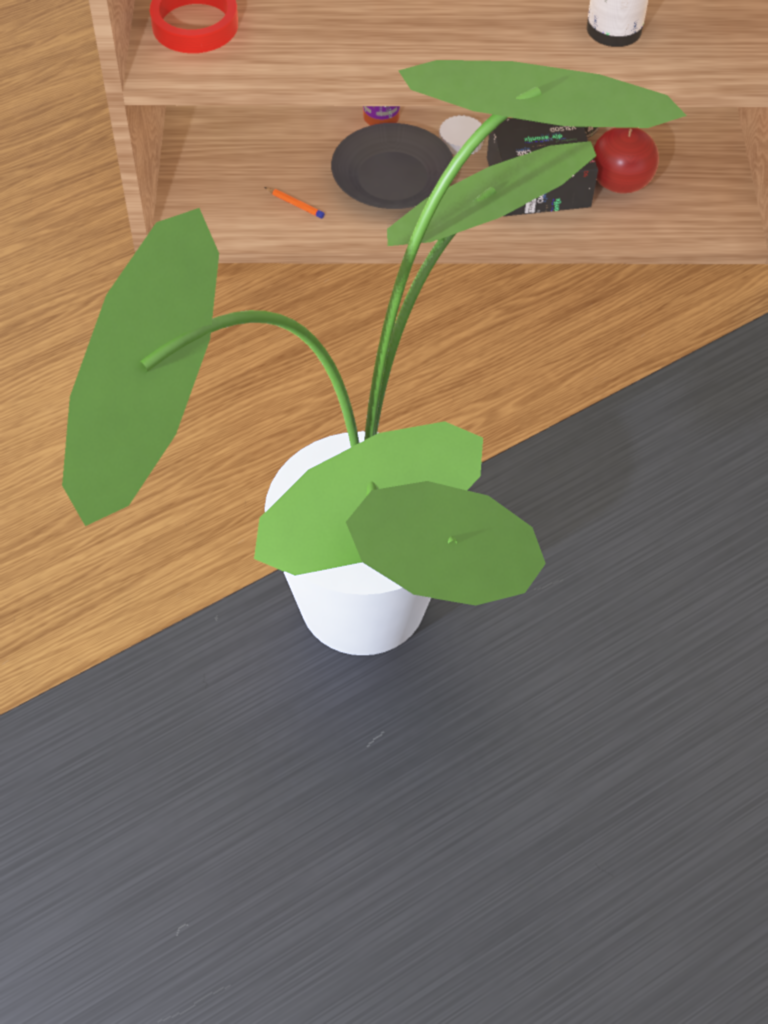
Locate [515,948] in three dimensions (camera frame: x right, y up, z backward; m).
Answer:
(0.053, -0.176, -0.588)

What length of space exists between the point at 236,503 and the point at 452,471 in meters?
1.063

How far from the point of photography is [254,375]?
168.3 centimetres

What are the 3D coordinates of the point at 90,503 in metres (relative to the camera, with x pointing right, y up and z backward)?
(-0.085, 0.002, -0.424)

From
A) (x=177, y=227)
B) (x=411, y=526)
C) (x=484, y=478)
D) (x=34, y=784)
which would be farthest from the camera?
(x=484, y=478)

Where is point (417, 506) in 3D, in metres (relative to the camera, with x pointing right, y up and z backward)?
(0.012, 0.002, -0.505)

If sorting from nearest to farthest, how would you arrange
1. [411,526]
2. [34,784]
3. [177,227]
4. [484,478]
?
[177,227] < [411,526] < [34,784] < [484,478]

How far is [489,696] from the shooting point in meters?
0.651

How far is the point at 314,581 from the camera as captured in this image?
1.955 feet

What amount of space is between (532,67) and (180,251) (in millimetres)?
148

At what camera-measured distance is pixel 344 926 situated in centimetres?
59.2

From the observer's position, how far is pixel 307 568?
51.4 cm

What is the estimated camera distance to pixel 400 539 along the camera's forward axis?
50.0 centimetres

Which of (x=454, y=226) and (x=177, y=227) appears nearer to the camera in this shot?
(x=177, y=227)

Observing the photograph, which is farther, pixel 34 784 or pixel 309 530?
pixel 34 784

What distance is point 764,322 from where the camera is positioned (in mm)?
776

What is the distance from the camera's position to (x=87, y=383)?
1.357 ft

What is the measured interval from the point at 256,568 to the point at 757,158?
83.6cm

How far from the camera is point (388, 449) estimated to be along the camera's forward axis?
1.754ft

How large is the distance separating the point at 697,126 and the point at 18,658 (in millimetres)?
1102

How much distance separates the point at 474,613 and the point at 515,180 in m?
0.222

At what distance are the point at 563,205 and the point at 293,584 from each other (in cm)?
128.1
